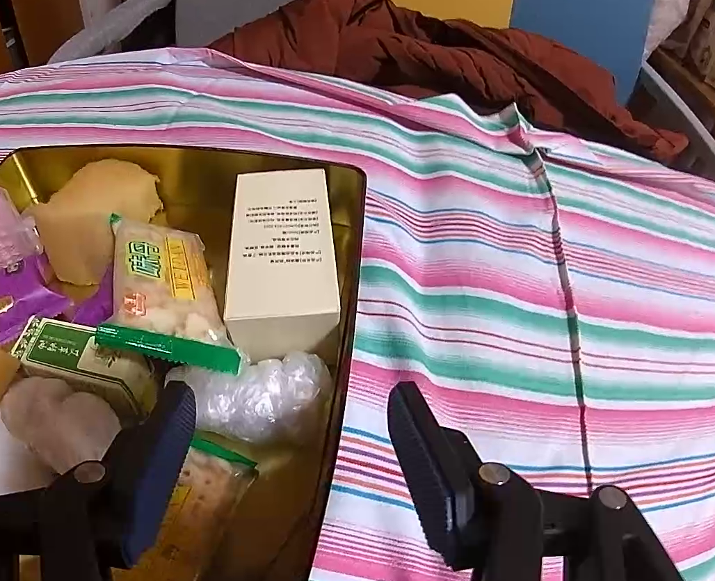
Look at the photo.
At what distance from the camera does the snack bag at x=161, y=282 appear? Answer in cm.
18.0
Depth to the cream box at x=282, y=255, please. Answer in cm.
19.4
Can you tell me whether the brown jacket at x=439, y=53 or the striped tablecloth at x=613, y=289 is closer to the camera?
striped tablecloth
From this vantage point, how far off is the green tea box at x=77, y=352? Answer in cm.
17.1
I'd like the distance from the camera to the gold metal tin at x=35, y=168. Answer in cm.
24.7
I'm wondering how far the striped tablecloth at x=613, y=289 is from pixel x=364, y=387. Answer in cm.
21.8
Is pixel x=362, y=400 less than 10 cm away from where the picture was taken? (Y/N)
N
